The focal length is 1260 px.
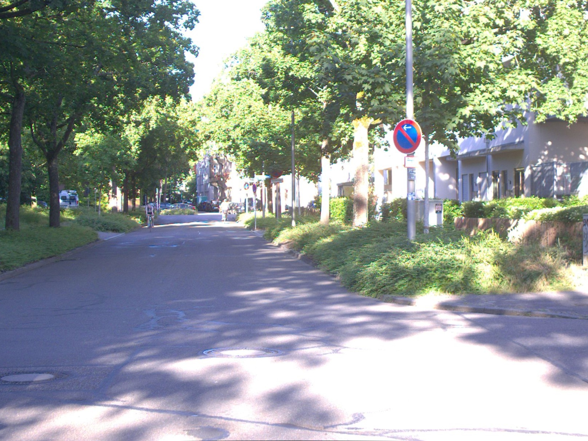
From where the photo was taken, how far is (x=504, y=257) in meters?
19.8

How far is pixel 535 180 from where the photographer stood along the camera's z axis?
1874 inches

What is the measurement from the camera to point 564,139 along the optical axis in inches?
1817

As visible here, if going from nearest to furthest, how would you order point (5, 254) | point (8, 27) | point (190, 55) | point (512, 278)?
1. point (512, 278)
2. point (5, 254)
3. point (8, 27)
4. point (190, 55)

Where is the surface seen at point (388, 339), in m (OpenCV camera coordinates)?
(0.97, 1.21, 12.90)

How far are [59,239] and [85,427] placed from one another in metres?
28.4

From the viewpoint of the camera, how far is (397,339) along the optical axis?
1293 cm

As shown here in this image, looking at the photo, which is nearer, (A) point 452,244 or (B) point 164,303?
(B) point 164,303

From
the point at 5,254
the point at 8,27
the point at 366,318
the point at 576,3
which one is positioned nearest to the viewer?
the point at 366,318

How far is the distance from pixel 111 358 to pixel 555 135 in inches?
1440

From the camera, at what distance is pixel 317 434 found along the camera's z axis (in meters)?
8.05

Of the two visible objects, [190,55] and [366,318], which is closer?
[366,318]

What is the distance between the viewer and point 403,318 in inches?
603

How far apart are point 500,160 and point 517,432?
45.5 metres

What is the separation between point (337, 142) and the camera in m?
46.7

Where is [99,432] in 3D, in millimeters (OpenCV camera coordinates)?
(-1264, 1368, 8183)

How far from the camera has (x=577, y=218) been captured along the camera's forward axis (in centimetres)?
2820

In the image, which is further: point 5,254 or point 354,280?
point 5,254

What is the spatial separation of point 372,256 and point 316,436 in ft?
47.9

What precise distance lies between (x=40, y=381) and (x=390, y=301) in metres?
8.63

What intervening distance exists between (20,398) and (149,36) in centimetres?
2901

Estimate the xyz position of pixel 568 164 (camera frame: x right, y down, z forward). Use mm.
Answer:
(10043, -2049, 46140)

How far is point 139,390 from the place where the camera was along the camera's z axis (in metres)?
9.79
